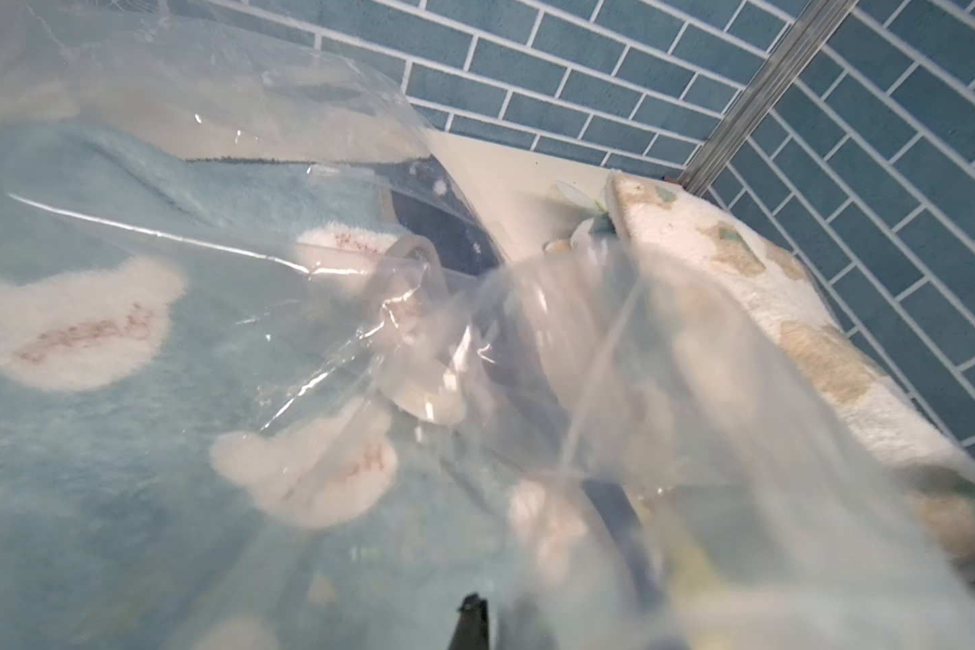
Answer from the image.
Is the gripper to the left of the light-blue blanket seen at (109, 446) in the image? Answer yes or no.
no
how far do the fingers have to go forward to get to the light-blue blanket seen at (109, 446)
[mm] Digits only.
50
